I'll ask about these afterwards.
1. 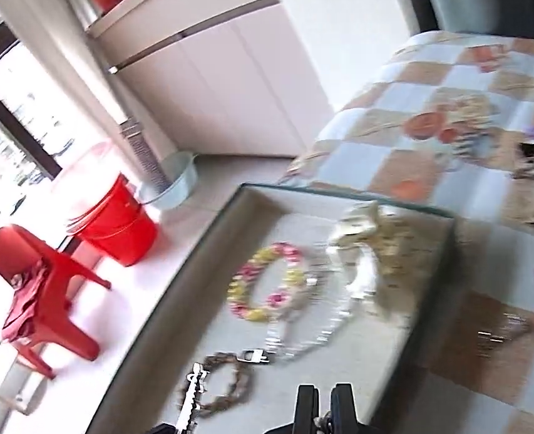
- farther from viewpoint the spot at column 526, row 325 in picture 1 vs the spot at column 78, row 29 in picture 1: the spot at column 78, row 29 in picture 1
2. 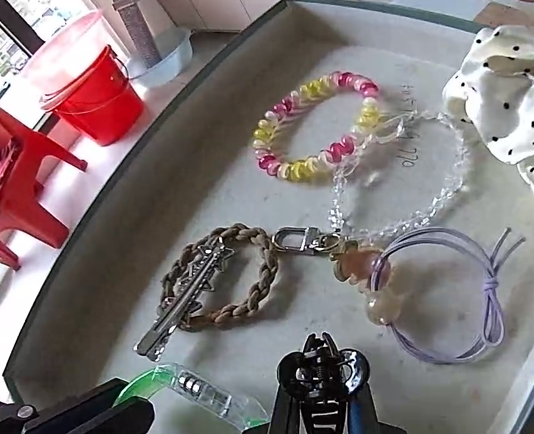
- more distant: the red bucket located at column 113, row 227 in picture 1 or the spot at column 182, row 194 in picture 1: the spot at column 182, row 194 in picture 1
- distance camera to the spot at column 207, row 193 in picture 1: 1.65 metres
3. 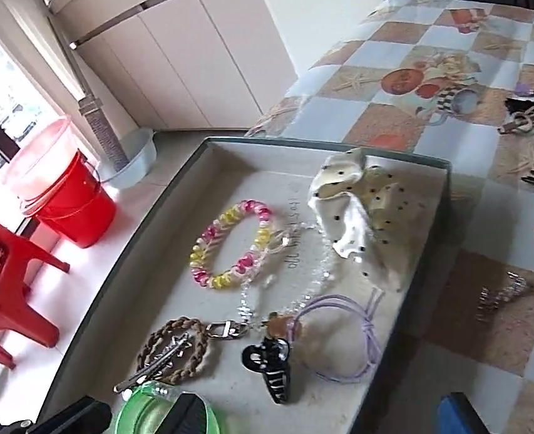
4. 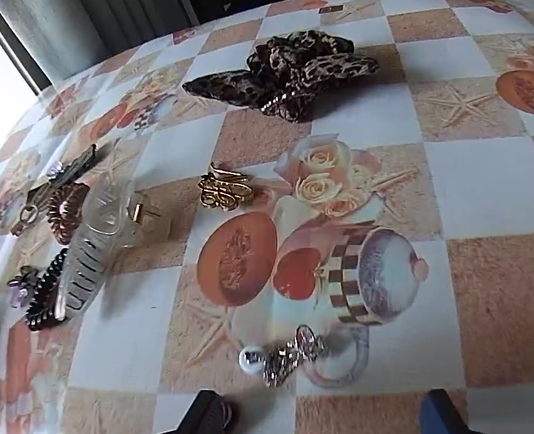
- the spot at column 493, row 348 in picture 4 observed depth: 0.12 metres
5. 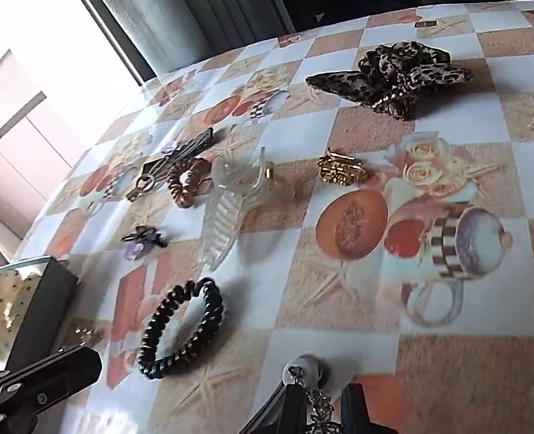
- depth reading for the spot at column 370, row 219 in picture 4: 0.17 metres
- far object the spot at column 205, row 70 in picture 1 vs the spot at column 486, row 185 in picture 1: the spot at column 205, row 70 in picture 1
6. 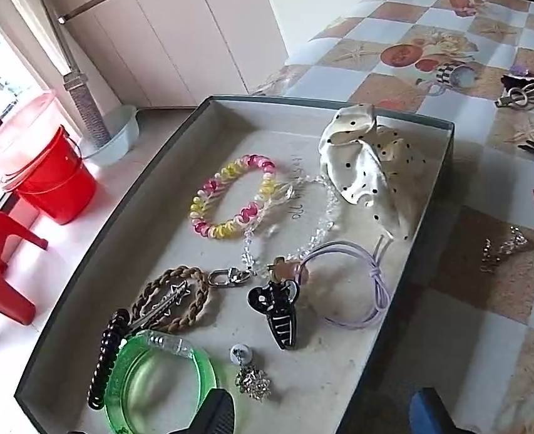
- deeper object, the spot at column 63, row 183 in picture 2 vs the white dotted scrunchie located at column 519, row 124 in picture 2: the spot at column 63, row 183 in picture 2
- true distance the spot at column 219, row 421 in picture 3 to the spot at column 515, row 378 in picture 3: 0.17 metres
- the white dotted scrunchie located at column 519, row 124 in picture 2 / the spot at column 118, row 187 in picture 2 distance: 0.19 metres
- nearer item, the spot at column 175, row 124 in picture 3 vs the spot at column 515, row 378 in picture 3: the spot at column 515, row 378 in picture 3
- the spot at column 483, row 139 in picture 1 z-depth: 0.33 metres
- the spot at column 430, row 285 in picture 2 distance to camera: 0.14 metres
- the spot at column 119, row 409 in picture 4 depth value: 0.15 metres
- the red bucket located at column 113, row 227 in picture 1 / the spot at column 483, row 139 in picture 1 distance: 1.41 metres
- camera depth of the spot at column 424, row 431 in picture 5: 0.12 metres
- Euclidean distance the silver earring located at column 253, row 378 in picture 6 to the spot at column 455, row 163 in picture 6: 0.20 metres
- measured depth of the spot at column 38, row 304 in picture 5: 0.27 metres
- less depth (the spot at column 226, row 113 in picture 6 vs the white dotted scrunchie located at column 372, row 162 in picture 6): the white dotted scrunchie located at column 372, row 162 in picture 6
